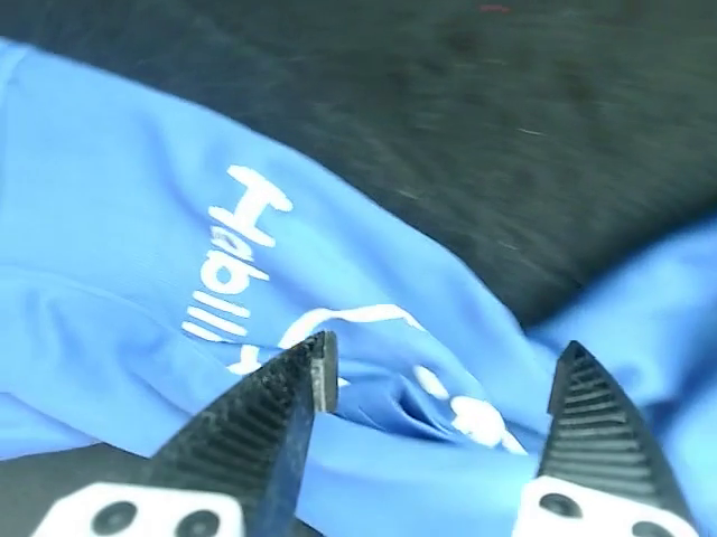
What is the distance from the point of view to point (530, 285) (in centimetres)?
18.5

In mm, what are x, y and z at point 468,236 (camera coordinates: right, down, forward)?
(41, -9, 181)

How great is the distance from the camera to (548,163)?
173 mm

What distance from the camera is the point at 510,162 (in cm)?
17.3

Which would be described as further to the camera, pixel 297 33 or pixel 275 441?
pixel 297 33

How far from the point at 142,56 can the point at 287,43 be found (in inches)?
1.91

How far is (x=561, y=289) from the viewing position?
185 mm

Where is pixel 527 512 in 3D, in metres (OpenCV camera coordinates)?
(0.025, 0.036, 0.073)

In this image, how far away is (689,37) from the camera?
0.530 feet

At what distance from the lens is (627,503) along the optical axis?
2.87 inches

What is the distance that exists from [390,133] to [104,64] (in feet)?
0.32

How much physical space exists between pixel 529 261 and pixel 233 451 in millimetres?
129

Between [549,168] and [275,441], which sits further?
[549,168]

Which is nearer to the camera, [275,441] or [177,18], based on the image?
[275,441]

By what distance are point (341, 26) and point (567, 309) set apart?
127 millimetres

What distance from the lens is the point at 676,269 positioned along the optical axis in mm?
177

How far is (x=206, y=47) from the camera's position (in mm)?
168
